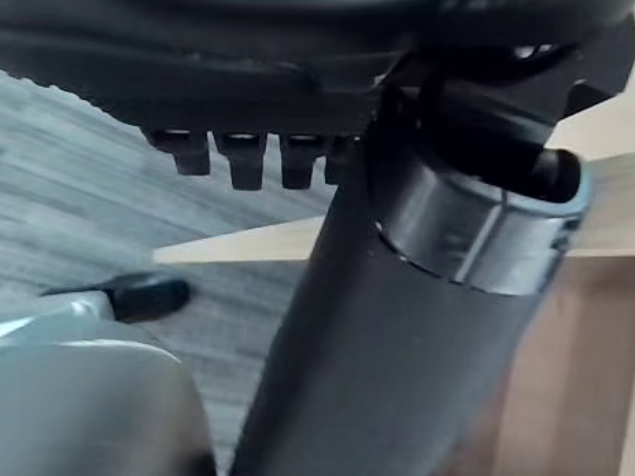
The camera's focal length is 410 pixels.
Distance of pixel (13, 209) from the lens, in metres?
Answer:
0.540 m or so.
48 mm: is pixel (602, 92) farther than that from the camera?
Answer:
Yes.
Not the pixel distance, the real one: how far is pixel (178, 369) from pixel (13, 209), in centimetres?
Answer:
approx 56.6 cm
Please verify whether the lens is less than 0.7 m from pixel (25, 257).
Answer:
Yes.
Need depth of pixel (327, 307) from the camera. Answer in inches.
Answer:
Estimated at 2.4 in.
